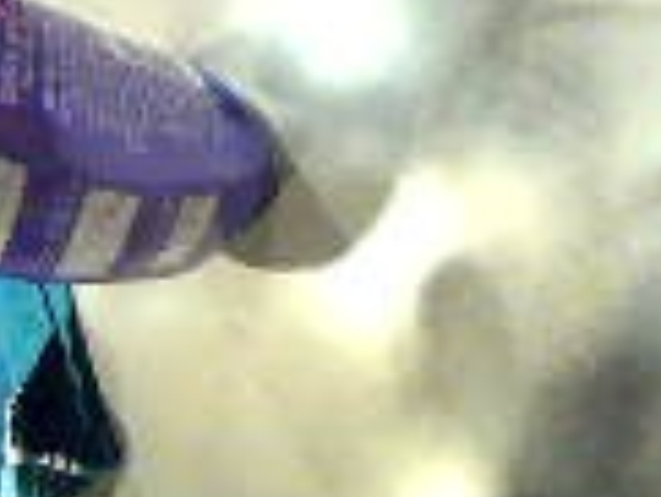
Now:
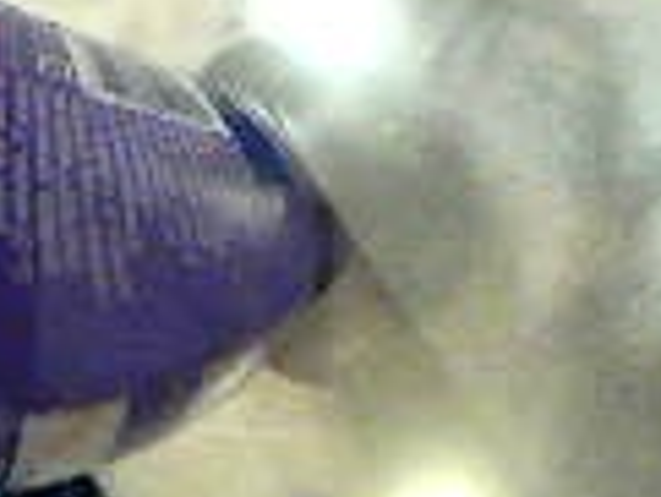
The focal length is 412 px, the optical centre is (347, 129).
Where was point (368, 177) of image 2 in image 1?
[319, 141]
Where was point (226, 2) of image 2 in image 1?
[220, 15]
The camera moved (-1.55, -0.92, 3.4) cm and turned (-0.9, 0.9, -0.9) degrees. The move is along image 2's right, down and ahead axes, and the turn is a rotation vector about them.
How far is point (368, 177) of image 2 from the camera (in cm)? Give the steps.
In image 1: (319, 141)
Lens distortion: small
Without the rotation = (319, 141) rotated by (0.9, -0.9, 0.9) degrees = (312, 134)
Parallax in x = 312 - 368 = -56 px
Pixels from centre = 312 - 347 = -35 px
Depth = (focal length · move right - pixels from centre · move ahead) / parallax = (412 · (-1.55) - (-35) · 3.4) / (-56) = (-638.6 - (-119)) / (-56) = -519.6 / (-56) = 9.3 cm
